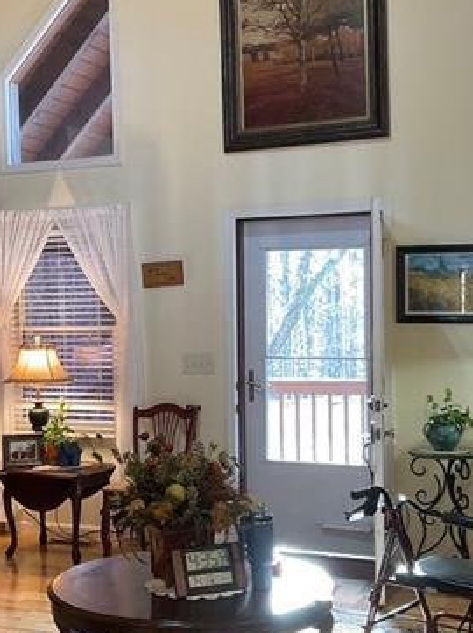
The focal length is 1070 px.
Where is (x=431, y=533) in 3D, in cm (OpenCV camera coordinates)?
(111, 124, 624)

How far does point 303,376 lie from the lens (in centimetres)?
658

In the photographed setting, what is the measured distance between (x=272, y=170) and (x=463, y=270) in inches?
52.2

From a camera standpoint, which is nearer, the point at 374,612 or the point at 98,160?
the point at 374,612

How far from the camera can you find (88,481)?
647cm

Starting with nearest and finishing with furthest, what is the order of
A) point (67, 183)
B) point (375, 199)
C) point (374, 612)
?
point (374, 612)
point (375, 199)
point (67, 183)

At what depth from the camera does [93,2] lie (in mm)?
7203

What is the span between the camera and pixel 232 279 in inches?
265

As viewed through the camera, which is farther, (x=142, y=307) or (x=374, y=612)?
(x=142, y=307)

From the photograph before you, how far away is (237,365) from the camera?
22.1ft

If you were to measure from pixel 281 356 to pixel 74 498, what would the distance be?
5.01ft

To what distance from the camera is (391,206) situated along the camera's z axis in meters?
6.26

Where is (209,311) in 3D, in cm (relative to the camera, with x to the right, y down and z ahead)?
(-17, -3, 679)

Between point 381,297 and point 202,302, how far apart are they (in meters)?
1.41

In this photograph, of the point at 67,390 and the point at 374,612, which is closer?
the point at 374,612

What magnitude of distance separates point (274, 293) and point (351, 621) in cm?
213

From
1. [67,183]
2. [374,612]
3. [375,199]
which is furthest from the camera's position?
[67,183]

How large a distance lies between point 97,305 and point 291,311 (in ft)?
4.60

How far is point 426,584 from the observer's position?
13.3 feet

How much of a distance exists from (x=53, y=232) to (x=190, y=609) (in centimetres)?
399

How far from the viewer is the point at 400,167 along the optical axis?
6.25m

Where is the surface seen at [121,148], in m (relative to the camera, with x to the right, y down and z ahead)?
(-0.76, -1.11, 7.02)

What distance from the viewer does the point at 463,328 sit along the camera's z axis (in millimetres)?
6071
